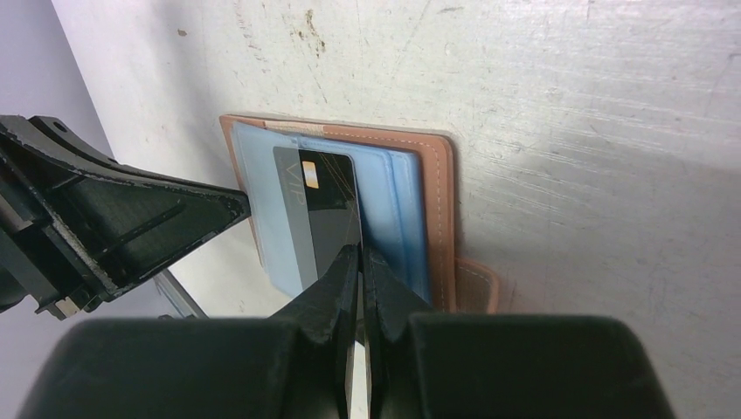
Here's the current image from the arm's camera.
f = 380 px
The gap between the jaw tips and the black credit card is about 40 mm.
